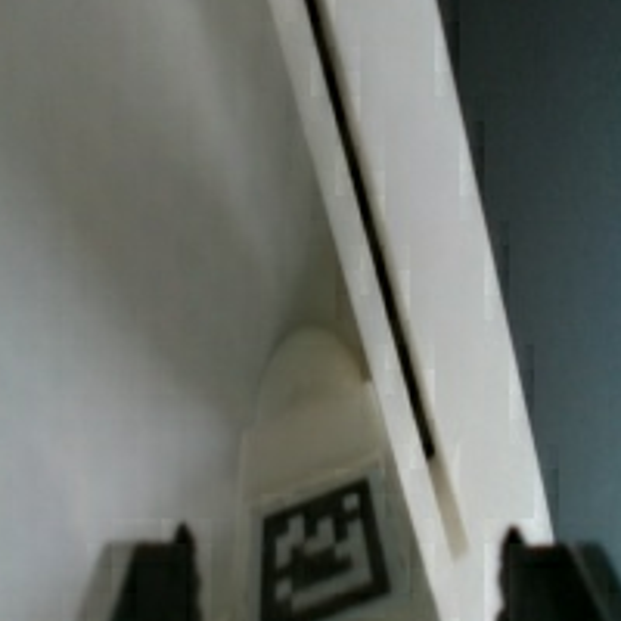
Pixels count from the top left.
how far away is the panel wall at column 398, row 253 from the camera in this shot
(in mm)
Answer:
~107mm.
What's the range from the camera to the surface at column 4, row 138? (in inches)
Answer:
~4.9in.
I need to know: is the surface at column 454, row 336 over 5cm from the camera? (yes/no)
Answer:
Yes.
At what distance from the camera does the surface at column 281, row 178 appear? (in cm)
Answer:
~13.1cm.
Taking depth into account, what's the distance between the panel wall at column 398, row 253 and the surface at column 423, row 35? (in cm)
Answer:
~2.6cm.
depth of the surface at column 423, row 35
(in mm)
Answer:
~100mm.
